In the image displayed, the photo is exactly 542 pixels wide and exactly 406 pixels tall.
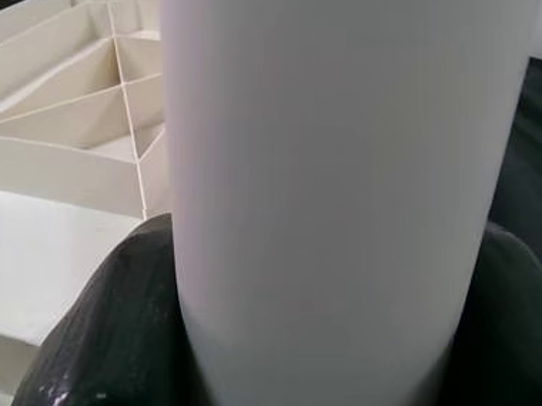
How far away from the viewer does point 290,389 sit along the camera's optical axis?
0.06m

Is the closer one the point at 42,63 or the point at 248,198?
the point at 248,198

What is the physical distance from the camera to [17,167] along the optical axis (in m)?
0.28

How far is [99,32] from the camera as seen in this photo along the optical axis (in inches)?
16.23

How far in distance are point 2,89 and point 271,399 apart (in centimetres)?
34.4

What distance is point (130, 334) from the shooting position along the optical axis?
0.06 metres

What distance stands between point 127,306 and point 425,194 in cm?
3.3

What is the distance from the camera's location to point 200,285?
0.06 metres

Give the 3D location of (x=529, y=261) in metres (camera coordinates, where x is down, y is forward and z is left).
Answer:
(0.007, 0.069, -0.030)

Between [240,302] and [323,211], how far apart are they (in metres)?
0.01

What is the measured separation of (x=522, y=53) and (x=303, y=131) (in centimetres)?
2.2

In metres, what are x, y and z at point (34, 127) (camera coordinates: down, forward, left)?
(-0.038, 0.286, 0.120)

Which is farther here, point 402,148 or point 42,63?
point 42,63

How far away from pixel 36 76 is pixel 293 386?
363 millimetres

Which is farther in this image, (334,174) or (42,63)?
(42,63)

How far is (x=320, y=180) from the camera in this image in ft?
0.17

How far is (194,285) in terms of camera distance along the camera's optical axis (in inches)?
2.44

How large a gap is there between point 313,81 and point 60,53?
379mm

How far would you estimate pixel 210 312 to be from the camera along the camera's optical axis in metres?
0.06

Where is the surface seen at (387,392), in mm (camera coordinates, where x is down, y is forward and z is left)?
(20, 63, -12)

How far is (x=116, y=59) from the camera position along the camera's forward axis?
1.168ft
